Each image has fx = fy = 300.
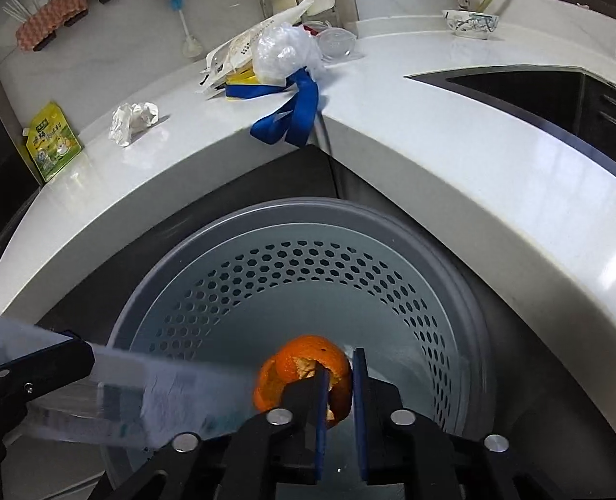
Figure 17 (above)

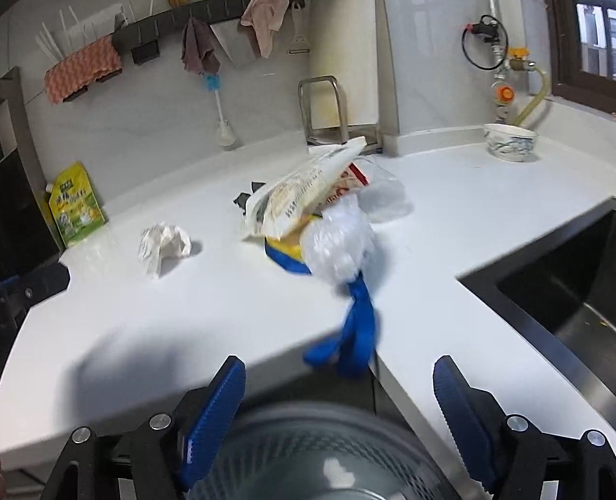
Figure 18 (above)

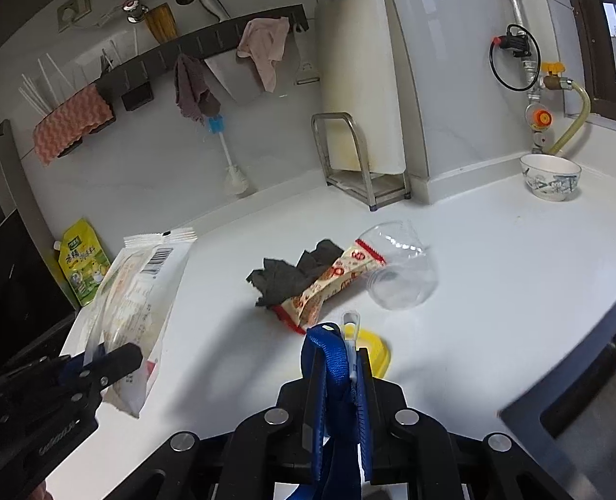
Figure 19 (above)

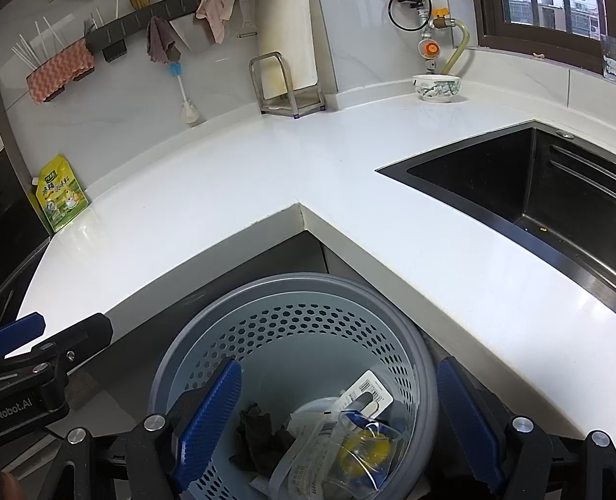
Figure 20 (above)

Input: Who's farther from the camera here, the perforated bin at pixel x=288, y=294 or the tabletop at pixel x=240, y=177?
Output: The tabletop
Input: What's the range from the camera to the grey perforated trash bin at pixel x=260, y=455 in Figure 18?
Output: 25 cm
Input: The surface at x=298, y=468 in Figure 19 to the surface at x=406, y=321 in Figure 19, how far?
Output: 23 cm
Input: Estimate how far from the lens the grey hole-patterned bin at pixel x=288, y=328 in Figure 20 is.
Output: 35 cm
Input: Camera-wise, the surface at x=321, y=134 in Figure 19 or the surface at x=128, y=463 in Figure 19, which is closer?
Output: The surface at x=128, y=463 in Figure 19
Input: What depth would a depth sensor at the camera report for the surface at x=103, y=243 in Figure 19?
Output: 58 cm
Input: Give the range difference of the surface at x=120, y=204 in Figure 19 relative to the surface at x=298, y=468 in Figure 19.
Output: 51 cm
